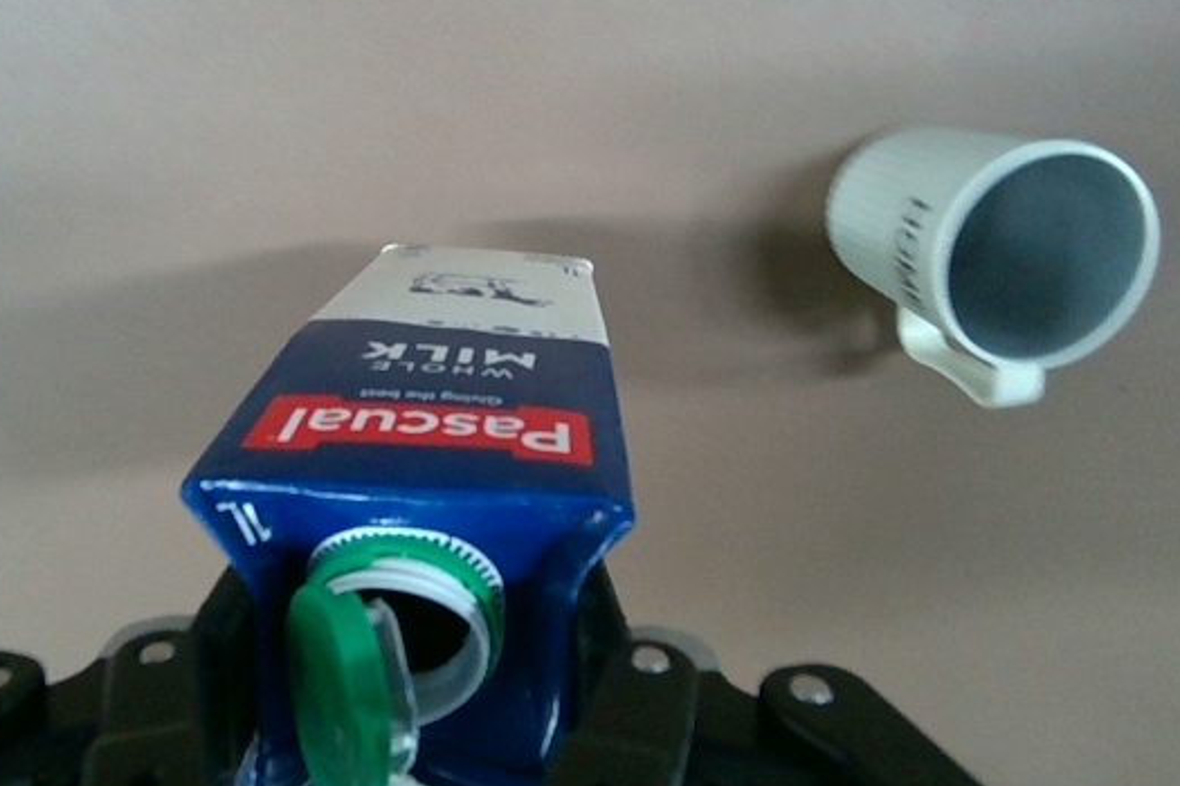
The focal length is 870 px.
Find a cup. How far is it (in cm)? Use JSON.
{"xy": [1032, 236], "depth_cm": 36.1}
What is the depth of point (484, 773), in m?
0.133
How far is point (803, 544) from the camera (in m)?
0.448
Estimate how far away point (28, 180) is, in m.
0.378
